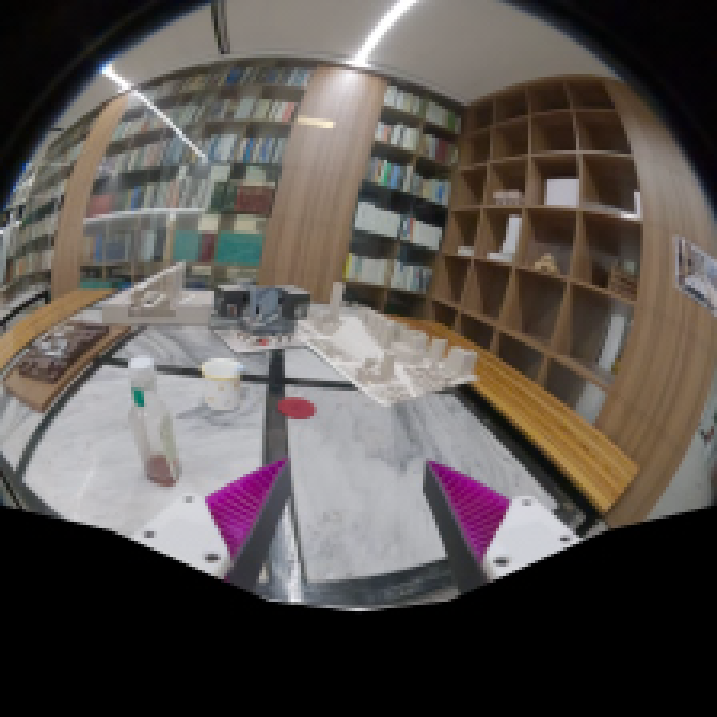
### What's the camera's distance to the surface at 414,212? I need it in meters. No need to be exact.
2.89

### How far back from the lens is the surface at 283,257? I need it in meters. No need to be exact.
2.31

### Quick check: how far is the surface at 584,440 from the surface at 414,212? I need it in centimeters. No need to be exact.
288

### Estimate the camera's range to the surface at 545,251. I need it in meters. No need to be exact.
1.56

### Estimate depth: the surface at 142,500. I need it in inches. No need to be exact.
11

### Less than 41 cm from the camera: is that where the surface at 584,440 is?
no

